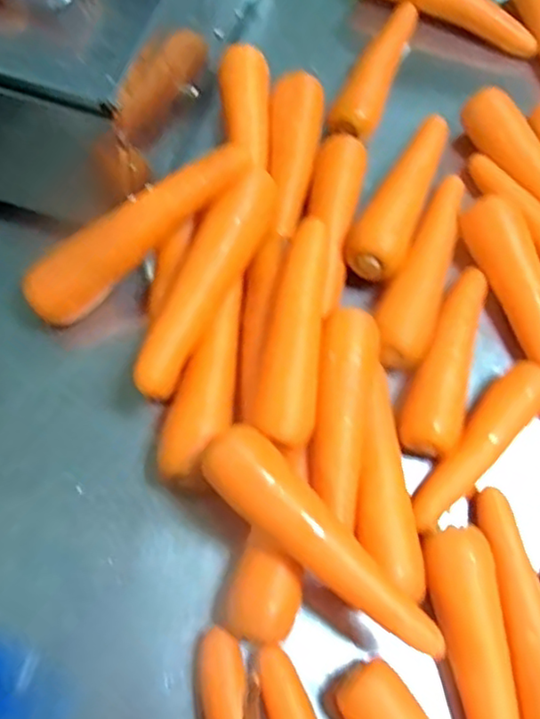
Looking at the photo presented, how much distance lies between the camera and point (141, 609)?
0.44 meters

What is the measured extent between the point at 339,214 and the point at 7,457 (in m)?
0.33

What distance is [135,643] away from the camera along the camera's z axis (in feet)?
1.42

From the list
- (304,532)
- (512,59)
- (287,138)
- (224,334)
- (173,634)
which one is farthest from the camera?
(512,59)

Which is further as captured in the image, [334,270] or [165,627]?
[334,270]

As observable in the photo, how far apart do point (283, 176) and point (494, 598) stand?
37.2 cm

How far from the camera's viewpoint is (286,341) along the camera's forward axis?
1.478 ft

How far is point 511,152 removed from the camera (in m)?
0.59

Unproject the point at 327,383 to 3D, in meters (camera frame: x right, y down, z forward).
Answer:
(0.041, 0.017, 0.449)

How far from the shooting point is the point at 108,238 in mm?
473

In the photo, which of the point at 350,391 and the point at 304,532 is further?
the point at 350,391

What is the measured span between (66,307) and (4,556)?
0.609ft

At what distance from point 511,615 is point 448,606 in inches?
1.63

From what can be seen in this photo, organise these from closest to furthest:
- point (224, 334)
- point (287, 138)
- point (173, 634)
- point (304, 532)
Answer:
point (304, 532) < point (173, 634) < point (224, 334) < point (287, 138)

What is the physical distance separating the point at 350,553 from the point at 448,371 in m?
0.17

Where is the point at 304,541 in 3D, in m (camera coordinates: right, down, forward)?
(0.021, 0.112, 0.395)

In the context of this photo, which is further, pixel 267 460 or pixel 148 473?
pixel 148 473

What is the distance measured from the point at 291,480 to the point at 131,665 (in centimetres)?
16.4

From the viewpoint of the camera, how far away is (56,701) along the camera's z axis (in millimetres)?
412

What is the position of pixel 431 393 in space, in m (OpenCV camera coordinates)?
(0.123, 0.026, 0.487)

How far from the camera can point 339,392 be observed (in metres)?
0.45

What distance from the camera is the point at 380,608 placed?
0.39 m

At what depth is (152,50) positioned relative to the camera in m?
0.49
